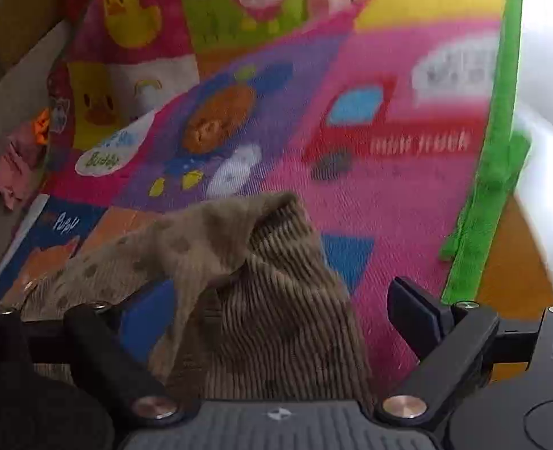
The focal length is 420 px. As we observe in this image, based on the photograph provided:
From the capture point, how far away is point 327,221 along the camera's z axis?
21.7 cm

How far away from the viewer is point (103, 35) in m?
0.641

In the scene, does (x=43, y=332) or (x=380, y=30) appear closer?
(x=43, y=332)

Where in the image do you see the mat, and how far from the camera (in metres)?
(388, 83), 0.261 metres

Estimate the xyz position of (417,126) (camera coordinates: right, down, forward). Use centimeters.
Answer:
(7.8, -5.3, 22.1)

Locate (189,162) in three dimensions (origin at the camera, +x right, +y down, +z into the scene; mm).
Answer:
(-73, -52, 348)

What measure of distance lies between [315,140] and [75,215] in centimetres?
29.8

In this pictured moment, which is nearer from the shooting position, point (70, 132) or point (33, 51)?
point (70, 132)

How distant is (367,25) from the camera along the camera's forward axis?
1.060 feet

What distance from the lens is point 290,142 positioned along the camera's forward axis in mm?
282

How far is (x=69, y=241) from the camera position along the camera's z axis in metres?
0.397

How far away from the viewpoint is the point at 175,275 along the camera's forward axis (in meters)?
0.183

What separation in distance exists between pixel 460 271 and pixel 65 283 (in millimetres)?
201

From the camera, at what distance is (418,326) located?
111mm

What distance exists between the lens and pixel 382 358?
6.05 inches

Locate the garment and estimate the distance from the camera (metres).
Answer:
(274, 310), 0.178 metres

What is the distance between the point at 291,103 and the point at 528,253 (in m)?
0.213

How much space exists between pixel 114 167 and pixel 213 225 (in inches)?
11.20

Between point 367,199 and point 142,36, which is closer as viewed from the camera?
point 367,199
